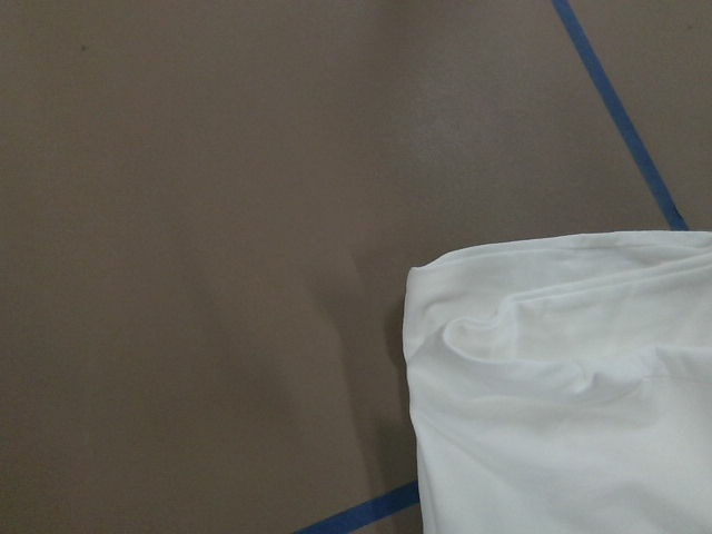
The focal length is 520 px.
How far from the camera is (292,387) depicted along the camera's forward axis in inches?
10.26

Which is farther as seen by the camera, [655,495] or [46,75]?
[46,75]

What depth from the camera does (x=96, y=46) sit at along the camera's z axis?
294 mm

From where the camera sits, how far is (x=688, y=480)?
25.7 cm

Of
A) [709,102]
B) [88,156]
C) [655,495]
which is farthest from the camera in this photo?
[709,102]

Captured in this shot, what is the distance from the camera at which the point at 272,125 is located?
11.44 inches

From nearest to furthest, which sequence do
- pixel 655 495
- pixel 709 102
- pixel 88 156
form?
pixel 655 495 → pixel 88 156 → pixel 709 102

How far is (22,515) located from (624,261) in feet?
1.08

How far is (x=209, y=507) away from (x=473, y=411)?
0.14 meters

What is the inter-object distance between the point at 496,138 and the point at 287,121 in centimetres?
12.0

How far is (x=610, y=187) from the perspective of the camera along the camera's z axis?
296 mm

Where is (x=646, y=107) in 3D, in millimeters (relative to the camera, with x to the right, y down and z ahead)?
(174, -97, 309)

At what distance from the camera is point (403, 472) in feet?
0.84

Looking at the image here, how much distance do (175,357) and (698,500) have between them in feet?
0.89

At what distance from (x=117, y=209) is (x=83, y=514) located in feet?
0.50

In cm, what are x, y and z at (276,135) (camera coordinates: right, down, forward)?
(-4.5, -7.5, 29.0)

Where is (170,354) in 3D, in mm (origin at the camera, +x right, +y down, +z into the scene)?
(-94, 43, 261)

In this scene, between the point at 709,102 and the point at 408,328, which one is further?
the point at 709,102

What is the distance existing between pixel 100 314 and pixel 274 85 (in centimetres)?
15.6

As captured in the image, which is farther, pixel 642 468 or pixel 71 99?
pixel 71 99

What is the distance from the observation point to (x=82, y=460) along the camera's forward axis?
0.25 metres

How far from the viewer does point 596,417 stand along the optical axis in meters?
0.26

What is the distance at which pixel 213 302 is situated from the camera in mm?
267
